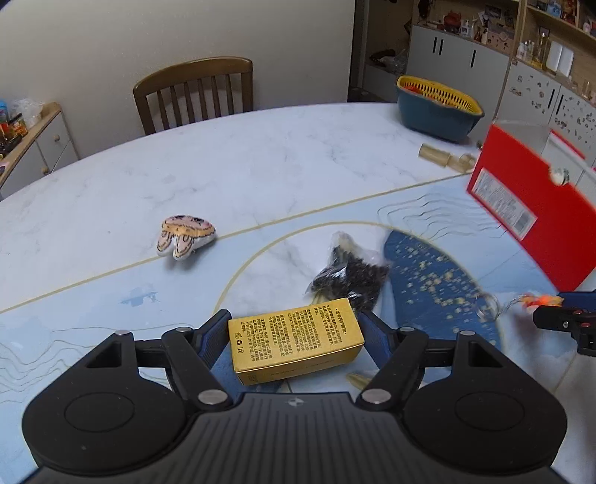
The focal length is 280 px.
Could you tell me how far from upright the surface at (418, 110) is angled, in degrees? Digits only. 21
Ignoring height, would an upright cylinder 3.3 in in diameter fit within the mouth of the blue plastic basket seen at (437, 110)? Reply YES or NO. YES
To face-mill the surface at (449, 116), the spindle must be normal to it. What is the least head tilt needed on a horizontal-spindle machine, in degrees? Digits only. 22
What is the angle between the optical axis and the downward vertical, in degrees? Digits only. 43
